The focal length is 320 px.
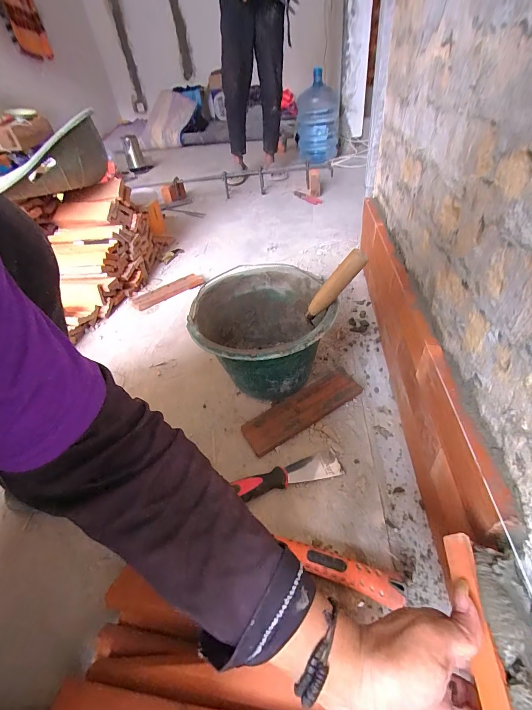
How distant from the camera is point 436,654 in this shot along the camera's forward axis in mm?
201

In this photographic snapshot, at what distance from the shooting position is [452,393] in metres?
0.381

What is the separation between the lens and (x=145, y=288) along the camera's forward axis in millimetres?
1060

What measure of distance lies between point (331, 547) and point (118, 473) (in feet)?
1.033

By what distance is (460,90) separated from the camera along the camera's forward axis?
1.283 ft

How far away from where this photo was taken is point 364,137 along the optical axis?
211.3 centimetres

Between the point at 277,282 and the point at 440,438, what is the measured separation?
0.422 meters

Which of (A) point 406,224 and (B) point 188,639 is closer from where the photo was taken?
(B) point 188,639

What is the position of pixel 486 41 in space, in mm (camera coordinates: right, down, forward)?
(234, -332, 336)

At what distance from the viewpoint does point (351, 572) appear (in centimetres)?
38.1

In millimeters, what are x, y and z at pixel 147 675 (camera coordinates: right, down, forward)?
(-108, 292, 290)

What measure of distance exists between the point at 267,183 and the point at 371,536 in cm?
181.2

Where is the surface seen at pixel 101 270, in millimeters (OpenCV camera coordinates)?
(-470, -240, 907)

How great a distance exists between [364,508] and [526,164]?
0.435 metres

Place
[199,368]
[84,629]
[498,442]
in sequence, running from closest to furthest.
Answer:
[498,442], [84,629], [199,368]

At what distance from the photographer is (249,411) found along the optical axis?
1.998 feet

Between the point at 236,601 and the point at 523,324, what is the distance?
31.6 centimetres

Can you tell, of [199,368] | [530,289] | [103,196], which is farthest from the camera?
[103,196]

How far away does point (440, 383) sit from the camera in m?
0.394

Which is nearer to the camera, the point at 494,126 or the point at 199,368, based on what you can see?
the point at 494,126

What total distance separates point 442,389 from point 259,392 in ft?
1.013

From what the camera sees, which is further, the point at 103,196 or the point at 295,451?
the point at 103,196

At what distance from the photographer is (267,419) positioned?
0.576 m
